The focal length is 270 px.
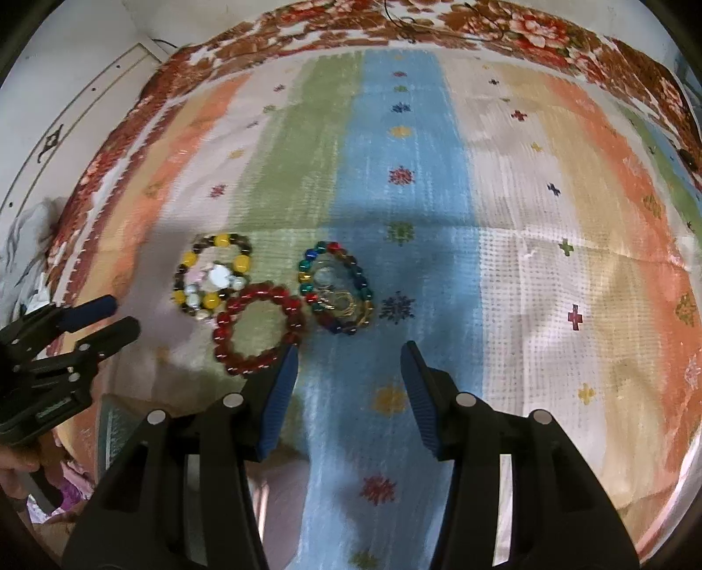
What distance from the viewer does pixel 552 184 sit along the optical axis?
0.613ft

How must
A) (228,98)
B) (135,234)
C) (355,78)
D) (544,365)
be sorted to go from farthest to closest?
(228,98) → (355,78) → (135,234) → (544,365)

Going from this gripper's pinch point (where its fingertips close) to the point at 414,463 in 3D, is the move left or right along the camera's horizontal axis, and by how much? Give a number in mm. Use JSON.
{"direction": "right", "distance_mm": 37}

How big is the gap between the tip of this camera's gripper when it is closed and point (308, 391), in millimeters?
58

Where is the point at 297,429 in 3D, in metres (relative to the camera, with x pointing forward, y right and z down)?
(0.157, -0.035, 0.097)

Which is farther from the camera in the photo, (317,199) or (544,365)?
(317,199)

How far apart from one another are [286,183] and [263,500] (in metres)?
0.245

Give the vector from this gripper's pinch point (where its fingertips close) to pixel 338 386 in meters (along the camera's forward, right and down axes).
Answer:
(0.034, -0.009, 0.029)

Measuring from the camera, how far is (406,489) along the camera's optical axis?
0.125m

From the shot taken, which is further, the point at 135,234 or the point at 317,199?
the point at 135,234

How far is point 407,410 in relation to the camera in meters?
0.148

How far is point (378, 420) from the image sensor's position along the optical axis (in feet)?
0.489

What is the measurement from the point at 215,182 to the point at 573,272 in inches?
14.19

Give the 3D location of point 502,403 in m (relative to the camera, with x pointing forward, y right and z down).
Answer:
(0.136, 0.094, 0.074)

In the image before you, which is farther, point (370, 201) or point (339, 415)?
point (370, 201)

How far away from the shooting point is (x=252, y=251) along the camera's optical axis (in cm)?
21.5

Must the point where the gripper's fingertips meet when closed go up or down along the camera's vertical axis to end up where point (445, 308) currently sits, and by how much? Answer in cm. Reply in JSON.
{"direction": "up", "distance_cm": 2.0}

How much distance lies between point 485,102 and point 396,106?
0.381 ft

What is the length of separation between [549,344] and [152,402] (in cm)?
32.0

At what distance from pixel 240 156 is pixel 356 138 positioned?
0.452 ft

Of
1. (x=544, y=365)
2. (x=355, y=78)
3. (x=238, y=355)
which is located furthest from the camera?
(x=355, y=78)

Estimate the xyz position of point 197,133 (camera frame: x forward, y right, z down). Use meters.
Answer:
(0.327, -0.243, -0.238)

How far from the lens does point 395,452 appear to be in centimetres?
13.8

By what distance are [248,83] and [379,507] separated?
1.987ft

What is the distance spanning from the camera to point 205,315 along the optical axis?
19.7 centimetres

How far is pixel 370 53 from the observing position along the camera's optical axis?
344 millimetres

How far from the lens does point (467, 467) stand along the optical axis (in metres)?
0.049
